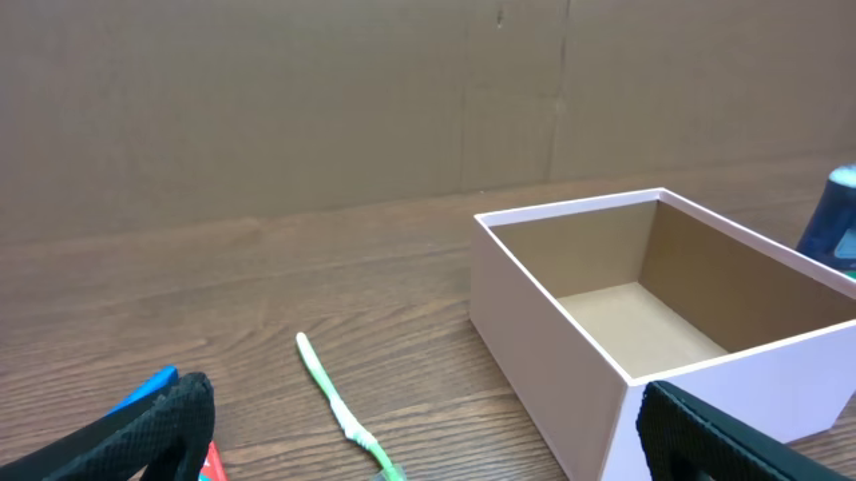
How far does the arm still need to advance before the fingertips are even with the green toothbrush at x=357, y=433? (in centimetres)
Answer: Looks like 12.4 cm.
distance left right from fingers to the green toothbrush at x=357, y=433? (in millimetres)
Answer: Should be 46 mm left.
